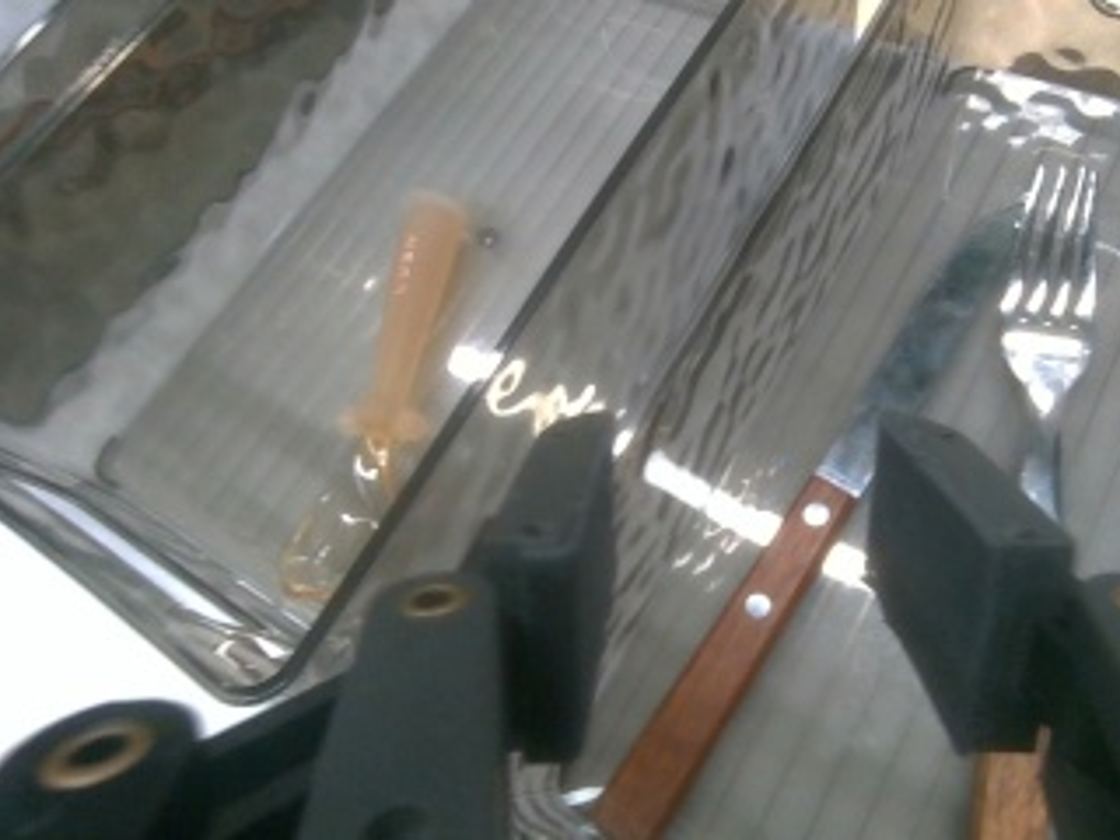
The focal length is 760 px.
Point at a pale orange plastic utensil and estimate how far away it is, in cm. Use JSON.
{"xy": [404, 323], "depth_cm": 23.1}
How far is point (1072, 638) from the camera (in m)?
0.068
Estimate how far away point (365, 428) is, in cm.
22.7
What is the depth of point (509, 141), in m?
0.270
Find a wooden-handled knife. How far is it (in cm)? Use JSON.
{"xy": [729, 659], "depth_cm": 18.7}
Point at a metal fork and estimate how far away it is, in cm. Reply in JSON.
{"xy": [1055, 299], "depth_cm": 21.5}
